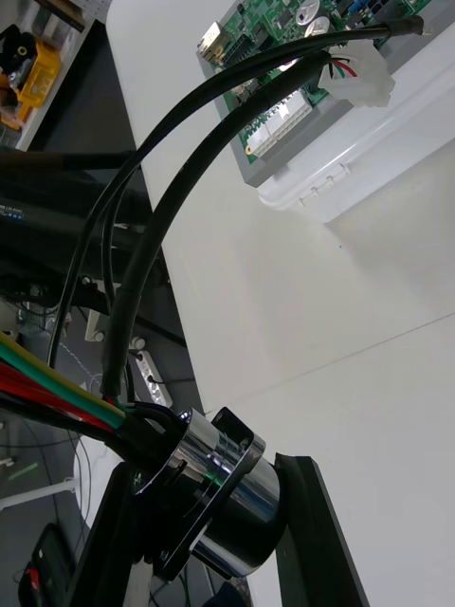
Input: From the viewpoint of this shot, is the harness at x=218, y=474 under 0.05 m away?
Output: No.
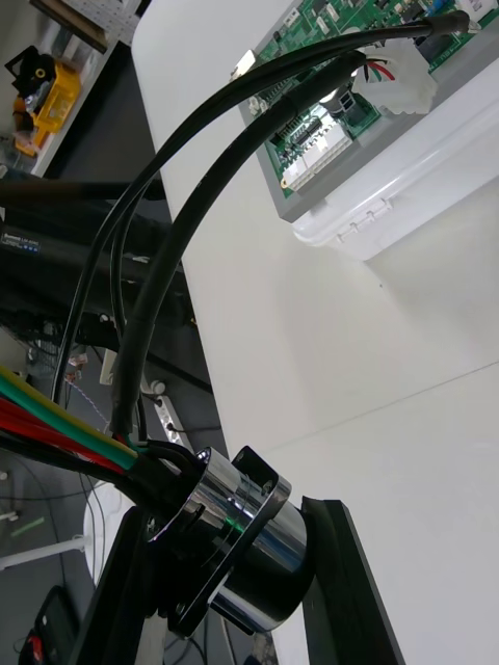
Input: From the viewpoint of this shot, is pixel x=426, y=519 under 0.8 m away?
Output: Yes.
